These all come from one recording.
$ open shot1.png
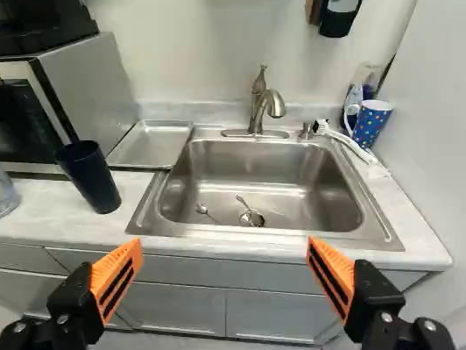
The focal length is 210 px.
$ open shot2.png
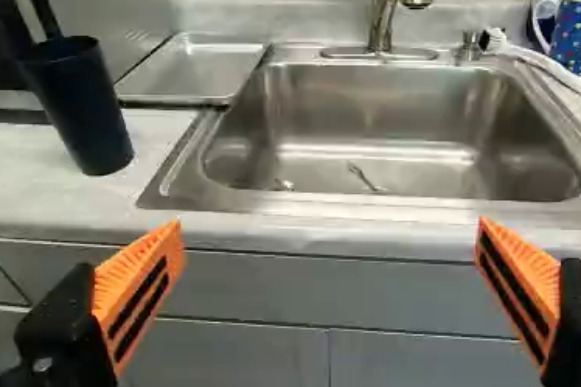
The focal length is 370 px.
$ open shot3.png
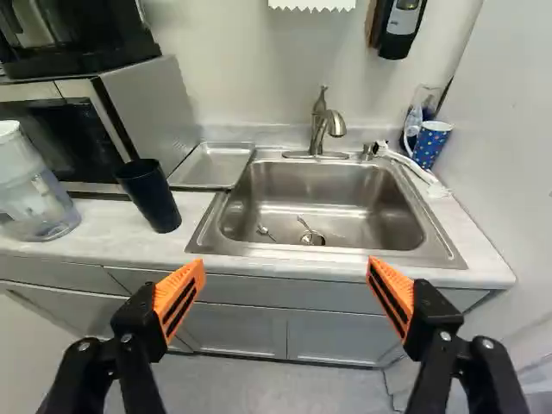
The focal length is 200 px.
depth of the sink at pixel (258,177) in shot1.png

81.2 centimetres

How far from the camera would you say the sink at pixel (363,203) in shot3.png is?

77.7 centimetres

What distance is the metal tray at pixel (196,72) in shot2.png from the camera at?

69.2 centimetres

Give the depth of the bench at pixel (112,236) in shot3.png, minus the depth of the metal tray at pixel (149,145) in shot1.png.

-22.7 centimetres

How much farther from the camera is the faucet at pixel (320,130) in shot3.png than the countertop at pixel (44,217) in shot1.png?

15.1 centimetres

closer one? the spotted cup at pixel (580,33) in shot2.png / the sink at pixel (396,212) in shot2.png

The sink

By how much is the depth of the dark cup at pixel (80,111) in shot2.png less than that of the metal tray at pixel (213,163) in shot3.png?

30.7 centimetres

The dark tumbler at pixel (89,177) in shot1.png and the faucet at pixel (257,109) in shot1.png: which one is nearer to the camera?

The dark tumbler

